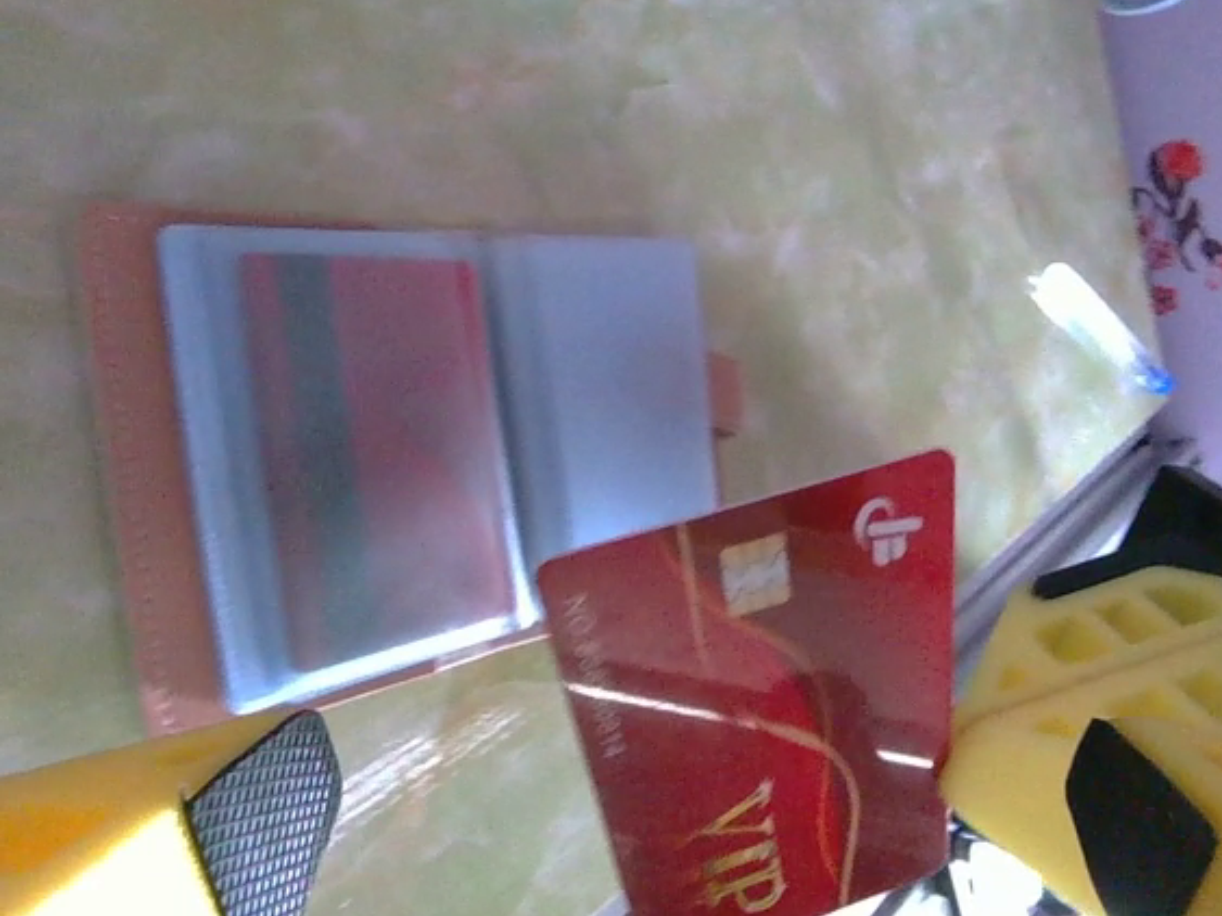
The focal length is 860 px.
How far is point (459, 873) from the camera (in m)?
0.20
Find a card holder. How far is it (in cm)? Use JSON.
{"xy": [131, 482], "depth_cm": 15.9}
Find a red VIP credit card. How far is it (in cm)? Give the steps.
Location: (747, 732)
Opposite edges: (591, 770), (952, 668)
Apparent span = sqrt((952 - 591)^2 + (770 - 668)^2) = 375 px
Physical span ≈ 5.2 cm
Depth = focal length * physical span / apparent span = 860 * 5.2 / 375 = 11.9 cm
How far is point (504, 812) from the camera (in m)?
0.21
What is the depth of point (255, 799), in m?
0.08
